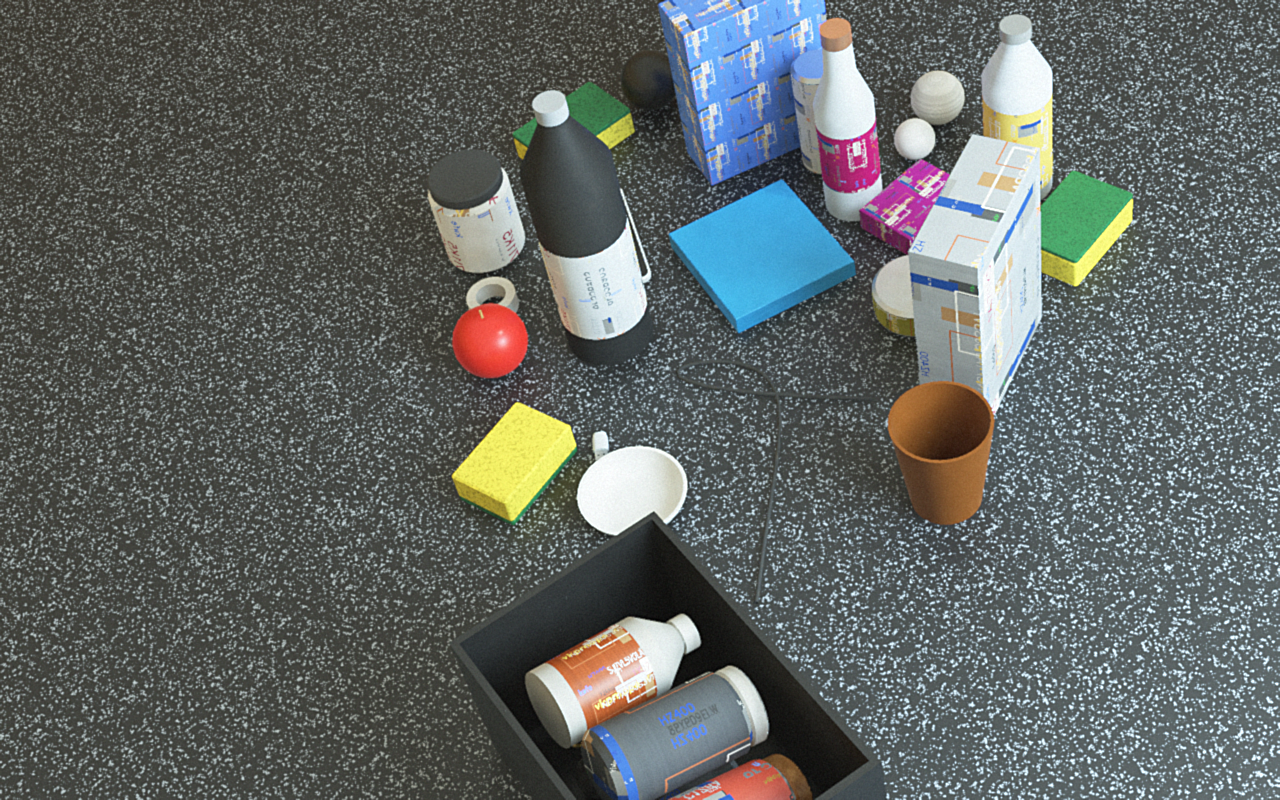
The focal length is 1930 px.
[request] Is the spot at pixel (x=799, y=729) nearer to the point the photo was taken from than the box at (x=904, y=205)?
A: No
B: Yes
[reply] B
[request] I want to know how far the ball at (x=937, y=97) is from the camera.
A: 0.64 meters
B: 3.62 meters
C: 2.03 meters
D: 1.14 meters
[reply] C
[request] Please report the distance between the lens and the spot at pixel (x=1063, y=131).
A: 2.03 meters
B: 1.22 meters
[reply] A
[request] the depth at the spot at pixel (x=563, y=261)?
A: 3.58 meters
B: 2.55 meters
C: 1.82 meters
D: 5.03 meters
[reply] C
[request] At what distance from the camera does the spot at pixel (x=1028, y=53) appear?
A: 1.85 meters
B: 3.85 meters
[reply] A
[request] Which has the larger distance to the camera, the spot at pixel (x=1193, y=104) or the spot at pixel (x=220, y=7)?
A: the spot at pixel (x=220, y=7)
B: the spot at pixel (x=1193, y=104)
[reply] A
